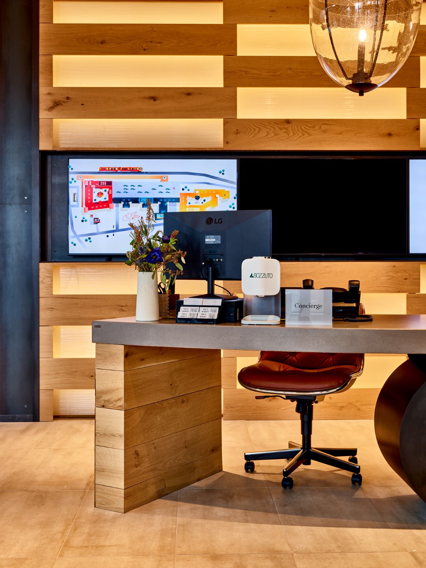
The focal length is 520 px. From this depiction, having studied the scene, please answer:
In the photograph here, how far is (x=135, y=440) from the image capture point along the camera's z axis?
2.41m

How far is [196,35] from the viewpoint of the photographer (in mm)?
3994

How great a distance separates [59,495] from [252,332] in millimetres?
1285

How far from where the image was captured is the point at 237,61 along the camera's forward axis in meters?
4.01

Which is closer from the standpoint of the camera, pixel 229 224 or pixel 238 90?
pixel 229 224

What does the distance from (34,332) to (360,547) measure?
9.35 feet

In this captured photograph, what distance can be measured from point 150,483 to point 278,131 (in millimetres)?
2736

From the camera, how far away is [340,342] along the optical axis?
6.92 feet

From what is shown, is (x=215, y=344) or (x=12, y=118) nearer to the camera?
(x=215, y=344)

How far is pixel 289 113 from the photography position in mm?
4113

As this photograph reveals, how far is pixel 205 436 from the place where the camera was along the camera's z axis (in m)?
2.82

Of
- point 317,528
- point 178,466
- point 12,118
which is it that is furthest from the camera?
point 12,118

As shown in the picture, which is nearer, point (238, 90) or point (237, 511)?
point (237, 511)

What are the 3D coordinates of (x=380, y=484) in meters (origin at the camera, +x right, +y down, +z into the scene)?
(0.86, 1.03, 2.69)

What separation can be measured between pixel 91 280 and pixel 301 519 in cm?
251

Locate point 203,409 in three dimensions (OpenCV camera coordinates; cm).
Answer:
(-5, 68, 283)

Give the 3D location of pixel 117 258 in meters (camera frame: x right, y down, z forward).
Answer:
(-0.74, -0.20, 4.06)

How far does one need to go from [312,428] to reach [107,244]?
6.77 feet

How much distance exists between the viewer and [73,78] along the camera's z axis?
409 cm

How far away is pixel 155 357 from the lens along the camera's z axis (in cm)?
254

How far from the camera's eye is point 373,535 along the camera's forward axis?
7.02ft

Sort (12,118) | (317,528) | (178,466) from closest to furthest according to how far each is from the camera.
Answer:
(317,528)
(178,466)
(12,118)

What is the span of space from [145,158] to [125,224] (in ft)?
1.75
